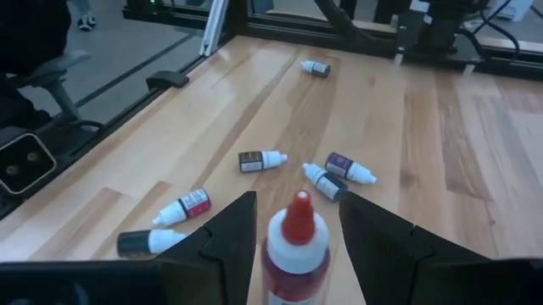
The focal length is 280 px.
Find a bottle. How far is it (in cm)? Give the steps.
Position in the image: (193, 203)
Opposite edges: (153, 224), (208, 196)
Span in pixels = √((208 - 153)² + (224 - 196)²) = 62 px
True span ≈ 4.8 cm
Depth = focal length × true span / span in pixels = 280 × 4.8 / 62 = 21.7 cm
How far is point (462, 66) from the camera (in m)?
0.436
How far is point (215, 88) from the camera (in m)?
0.398
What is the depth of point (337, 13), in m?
0.464
